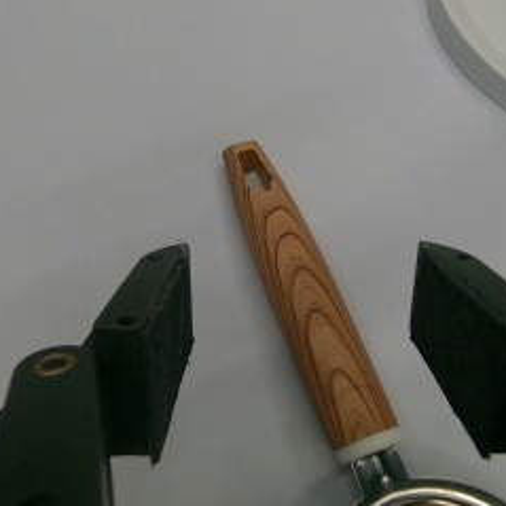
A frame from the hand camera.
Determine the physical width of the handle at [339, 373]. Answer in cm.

2.0 cm

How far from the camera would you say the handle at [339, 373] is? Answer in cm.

13.5 cm

